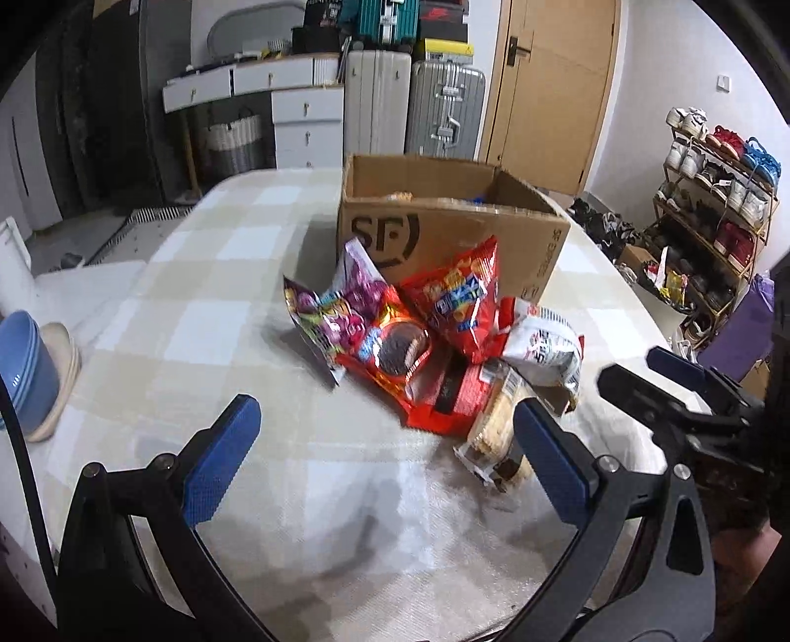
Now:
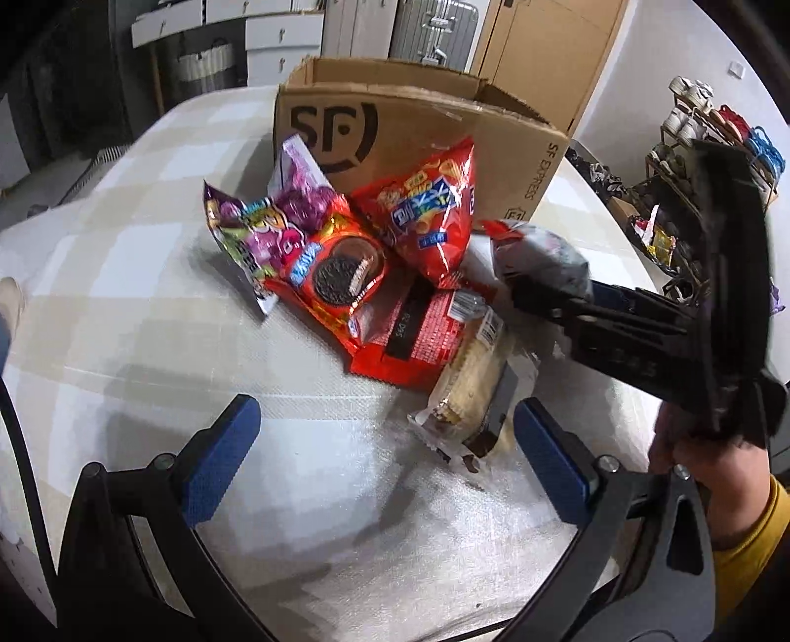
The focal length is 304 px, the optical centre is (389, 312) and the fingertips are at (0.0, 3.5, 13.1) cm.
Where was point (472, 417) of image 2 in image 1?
[499, 448]
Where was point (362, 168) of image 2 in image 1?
[407, 263]
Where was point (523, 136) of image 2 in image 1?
[532, 227]
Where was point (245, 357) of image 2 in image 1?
[319, 416]
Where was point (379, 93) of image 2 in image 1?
[420, 206]
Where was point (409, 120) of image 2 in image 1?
[443, 224]
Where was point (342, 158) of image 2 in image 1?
[392, 257]
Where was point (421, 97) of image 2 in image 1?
[452, 206]
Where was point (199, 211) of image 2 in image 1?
[267, 292]
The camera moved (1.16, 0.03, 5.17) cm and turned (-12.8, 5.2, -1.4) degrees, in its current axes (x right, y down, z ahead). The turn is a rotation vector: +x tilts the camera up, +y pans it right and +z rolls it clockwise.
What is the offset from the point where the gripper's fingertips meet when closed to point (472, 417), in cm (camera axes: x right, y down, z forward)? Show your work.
Same point in image 1: (499, 448)
Lens distortion: too large to triangulate
Depth by eye: about 12.2 cm
Right of the camera: about 3.6 cm
Down from the camera: about 4.5 cm
Offset = (right, down, depth) - fingertips = (3.6, 4.5, 12.2) - (0.0, 3.5, 13.1) = (3.6, 1.0, -0.9) cm
Between the fingers? maybe
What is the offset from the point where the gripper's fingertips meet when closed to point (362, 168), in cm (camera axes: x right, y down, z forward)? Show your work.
Same point in image 1: (407, 263)
Lens distortion: too large to triangulate
Depth by eye: about 18.4 cm
Right of the camera: about -1.8 cm
Down from the camera: about -9.5 cm
Offset = (right, down, depth) - fingertips = (-1.8, -9.5, 18.4) - (0.0, 3.5, 13.1) = (-1.8, -13.0, 5.3) cm
Between the fingers? no
